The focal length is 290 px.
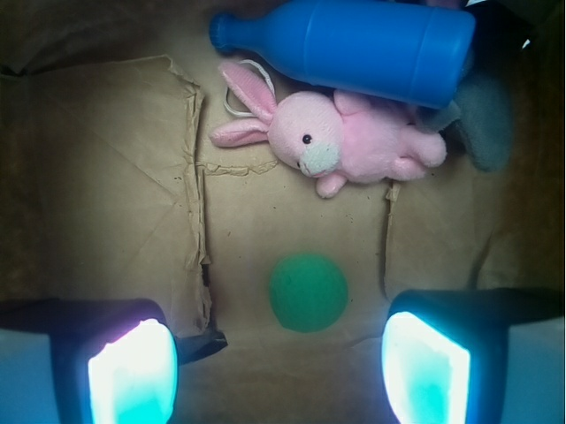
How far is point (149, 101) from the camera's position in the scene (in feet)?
0.489

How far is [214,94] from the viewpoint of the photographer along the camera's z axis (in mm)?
146

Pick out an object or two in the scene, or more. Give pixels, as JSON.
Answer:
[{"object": "blue bottle", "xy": [354, 49]}, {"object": "green ball", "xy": [308, 293]}, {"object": "pink bunny", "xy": [341, 146]}]
